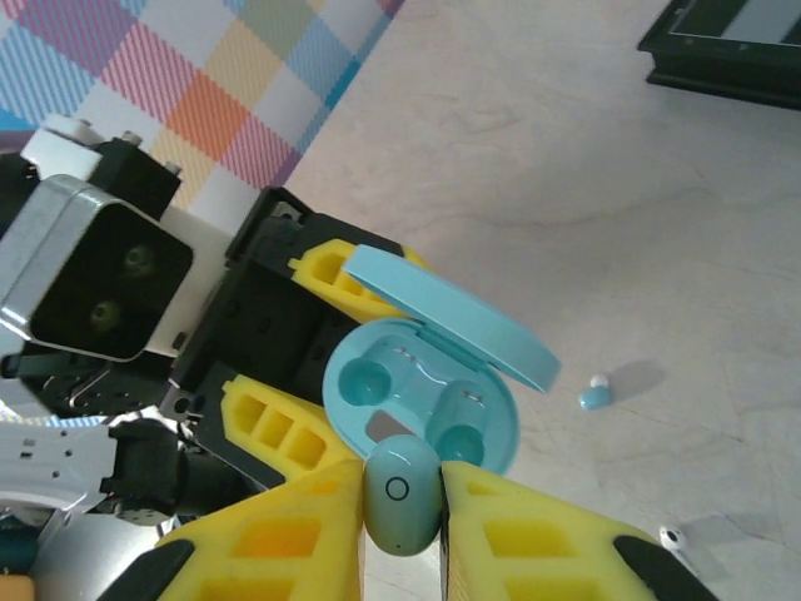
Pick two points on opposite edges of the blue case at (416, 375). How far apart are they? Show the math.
True size ≈ 5.4 cm
Edges: (346, 338), (518, 429)
Apparent size = √((518 − 346)² + (429 − 338)²) = 195 px
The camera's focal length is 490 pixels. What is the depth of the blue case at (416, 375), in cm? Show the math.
Distance from the camera = focal length × true size ÷ apparent size = 490 × 5.4 ÷ 195 = 13.6 cm
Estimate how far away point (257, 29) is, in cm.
67.4
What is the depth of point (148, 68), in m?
0.614
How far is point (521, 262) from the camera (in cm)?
44.2
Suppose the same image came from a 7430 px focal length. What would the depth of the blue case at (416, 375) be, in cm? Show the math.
Distance from the camera = focal length × true size ÷ apparent size = 7430 × 5.4 ÷ 195 = 205.8 cm
